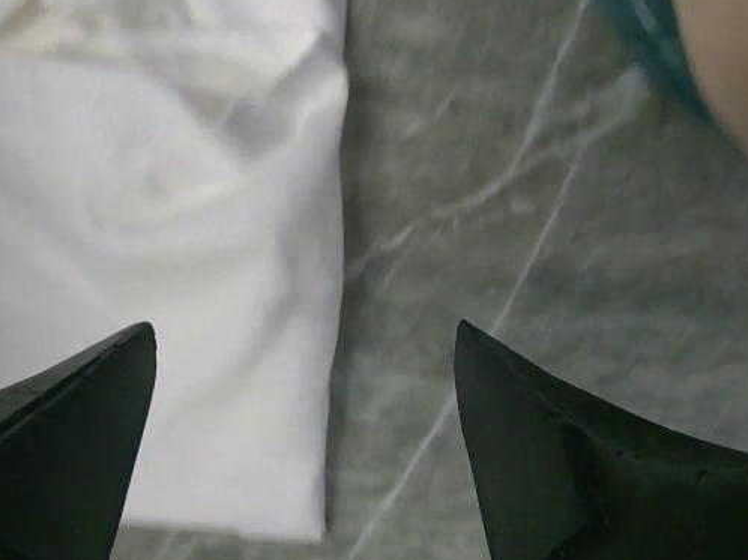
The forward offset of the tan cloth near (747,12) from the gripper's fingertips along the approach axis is 34 mm.
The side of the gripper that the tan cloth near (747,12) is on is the right.
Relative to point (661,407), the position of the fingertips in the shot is higher.
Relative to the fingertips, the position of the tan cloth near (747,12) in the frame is higher.
